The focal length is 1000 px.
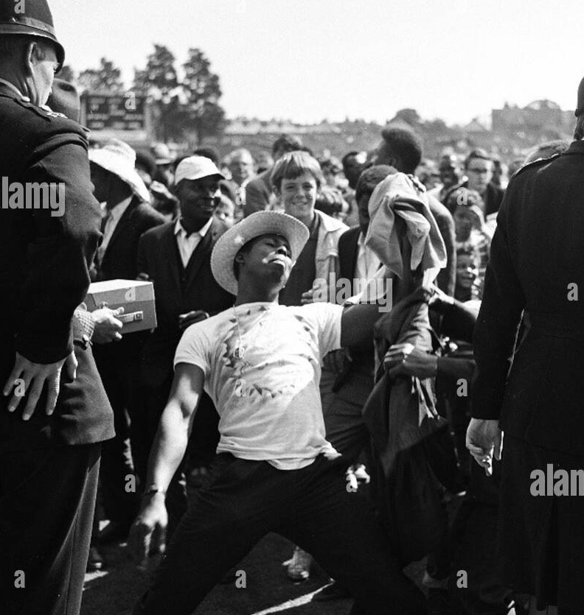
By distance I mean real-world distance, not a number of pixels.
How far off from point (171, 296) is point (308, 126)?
67759mm

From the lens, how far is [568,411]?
2629 mm

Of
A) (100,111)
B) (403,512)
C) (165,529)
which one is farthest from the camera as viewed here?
(100,111)

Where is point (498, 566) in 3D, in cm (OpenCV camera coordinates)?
(62, 78, 299)

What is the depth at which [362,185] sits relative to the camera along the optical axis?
508 centimetres

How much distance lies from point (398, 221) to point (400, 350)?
597 millimetres

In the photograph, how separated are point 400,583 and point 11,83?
1984mm

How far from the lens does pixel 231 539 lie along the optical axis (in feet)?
10.9

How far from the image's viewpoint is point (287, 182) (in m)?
5.78

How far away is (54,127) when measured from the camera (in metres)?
2.52

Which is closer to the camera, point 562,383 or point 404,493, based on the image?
point 562,383

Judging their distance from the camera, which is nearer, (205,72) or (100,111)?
(100,111)

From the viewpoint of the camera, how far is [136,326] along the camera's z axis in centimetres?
381

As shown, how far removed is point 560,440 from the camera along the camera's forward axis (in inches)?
104

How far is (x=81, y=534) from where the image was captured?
269 cm

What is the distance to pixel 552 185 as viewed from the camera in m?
2.73

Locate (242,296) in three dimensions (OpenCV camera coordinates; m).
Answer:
(-0.18, -0.04, 3.70)

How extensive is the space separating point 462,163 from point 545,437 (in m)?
14.9

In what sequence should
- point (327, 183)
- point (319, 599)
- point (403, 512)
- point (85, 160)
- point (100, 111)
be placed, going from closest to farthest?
point (85, 160) < point (403, 512) < point (319, 599) < point (327, 183) < point (100, 111)

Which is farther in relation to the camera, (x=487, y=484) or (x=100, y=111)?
(x=100, y=111)

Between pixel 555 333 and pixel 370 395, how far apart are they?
4.29ft

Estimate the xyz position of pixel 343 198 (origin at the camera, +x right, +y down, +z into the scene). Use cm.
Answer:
(54, -112, 1030)

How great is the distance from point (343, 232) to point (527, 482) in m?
2.78
